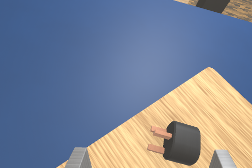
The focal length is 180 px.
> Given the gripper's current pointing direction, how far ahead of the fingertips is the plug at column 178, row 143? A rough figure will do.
Approx. 5 centimeters
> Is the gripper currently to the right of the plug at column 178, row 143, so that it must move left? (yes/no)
No
